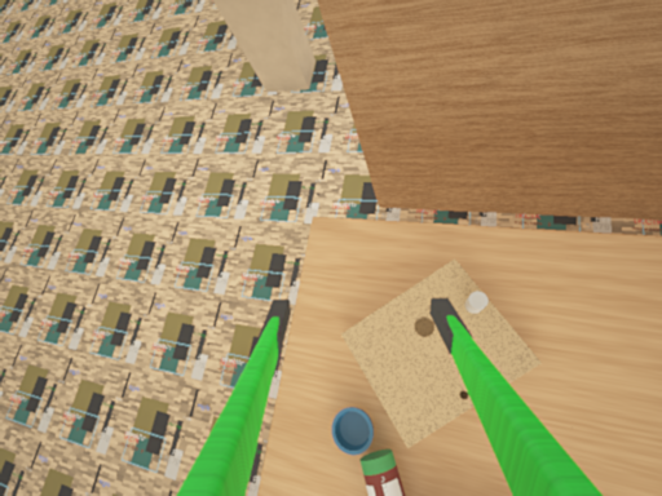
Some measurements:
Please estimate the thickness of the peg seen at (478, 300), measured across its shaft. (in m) 0.021 metres.
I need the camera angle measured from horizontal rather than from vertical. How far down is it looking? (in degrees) 66°.
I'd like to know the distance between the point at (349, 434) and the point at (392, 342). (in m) 0.137 metres.
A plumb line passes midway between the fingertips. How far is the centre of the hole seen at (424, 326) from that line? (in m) 0.038 metres.
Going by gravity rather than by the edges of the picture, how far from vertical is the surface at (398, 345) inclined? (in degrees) 90°.
